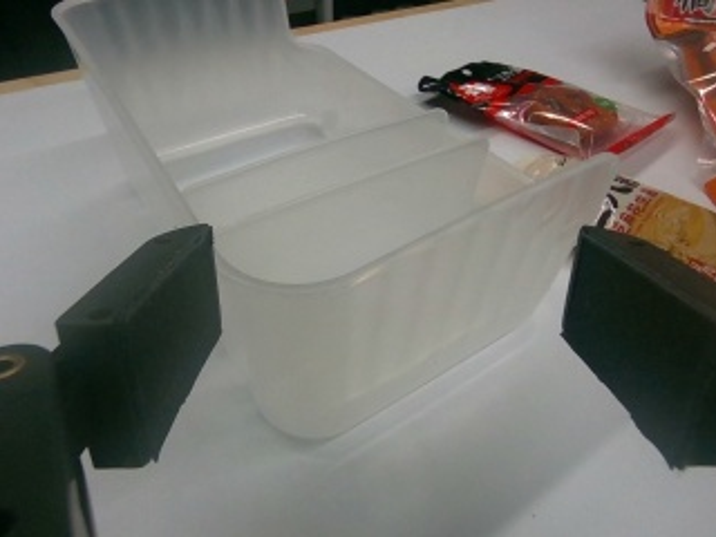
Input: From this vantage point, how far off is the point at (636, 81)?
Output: The camera is 0.409 meters from the point at (636, 81).
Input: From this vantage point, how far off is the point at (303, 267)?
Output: The camera is 0.196 meters from the point at (303, 267).
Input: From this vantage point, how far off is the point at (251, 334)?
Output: The camera is 0.122 meters from the point at (251, 334).
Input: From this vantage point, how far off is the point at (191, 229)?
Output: The camera is 0.097 meters from the point at (191, 229).
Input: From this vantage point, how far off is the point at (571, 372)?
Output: The camera is 0.197 meters from the point at (571, 372).
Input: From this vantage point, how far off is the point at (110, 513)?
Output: The camera is 0.154 meters from the point at (110, 513).
